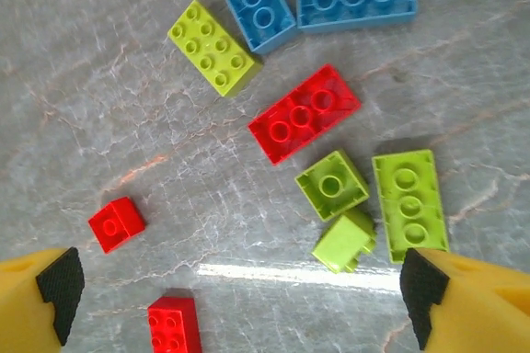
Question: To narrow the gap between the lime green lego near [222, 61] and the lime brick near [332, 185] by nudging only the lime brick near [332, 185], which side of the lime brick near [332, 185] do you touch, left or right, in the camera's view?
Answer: Right.

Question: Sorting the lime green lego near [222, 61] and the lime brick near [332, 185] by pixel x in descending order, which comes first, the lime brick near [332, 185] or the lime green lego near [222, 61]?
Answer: The lime brick.

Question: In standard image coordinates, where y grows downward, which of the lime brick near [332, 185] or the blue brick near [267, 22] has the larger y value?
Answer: The lime brick.

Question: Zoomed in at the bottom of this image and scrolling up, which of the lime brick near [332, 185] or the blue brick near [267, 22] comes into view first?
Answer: The lime brick.

